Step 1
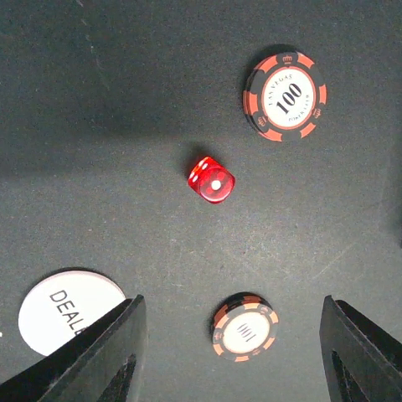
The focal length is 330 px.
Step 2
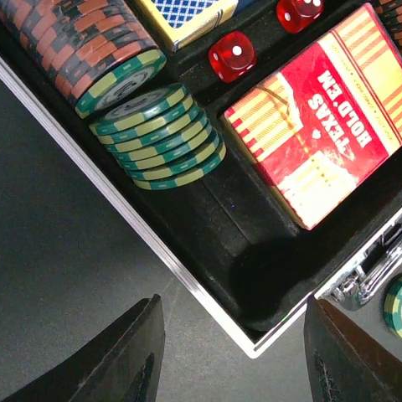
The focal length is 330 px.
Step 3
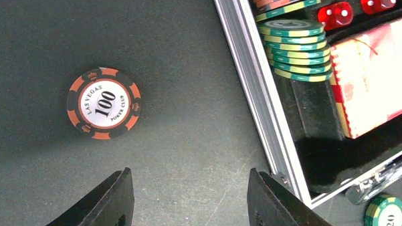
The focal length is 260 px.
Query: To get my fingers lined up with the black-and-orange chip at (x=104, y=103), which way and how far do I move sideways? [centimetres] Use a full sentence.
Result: The side offset from the fingertips to the black-and-orange chip at (x=104, y=103) works out to 4.8 centimeters to the left.
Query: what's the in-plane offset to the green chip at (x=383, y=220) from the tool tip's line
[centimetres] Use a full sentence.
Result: Aiming the tool tip at the green chip at (x=383, y=220) without moving forward requires 15.6 centimeters to the right and 11.2 centimeters down.
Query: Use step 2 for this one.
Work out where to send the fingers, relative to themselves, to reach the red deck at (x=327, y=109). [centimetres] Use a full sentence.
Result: The hand-frame displacement from the fingertips to the red deck at (x=327, y=109) is 4.2 centimeters to the right, 4.6 centimeters up and 8.1 centimeters forward.
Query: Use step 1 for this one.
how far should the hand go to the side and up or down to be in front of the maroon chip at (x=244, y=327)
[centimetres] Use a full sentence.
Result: The alignment correction needed for the maroon chip at (x=244, y=327) in the tool frame is 0.6 centimeters to the right and 7.1 centimeters down.
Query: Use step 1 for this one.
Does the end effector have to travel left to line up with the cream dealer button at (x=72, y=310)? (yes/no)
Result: yes
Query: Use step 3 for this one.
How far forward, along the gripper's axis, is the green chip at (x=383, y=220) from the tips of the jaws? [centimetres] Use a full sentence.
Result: Moving straight along its axis, the tool tip reaches the level of the green chip at (x=383, y=220) after 7.6 centimeters.
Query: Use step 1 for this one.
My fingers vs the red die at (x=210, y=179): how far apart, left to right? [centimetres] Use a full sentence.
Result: The TCP must translate sideways to align with the red die at (x=210, y=179), by 1.1 centimeters to the left.
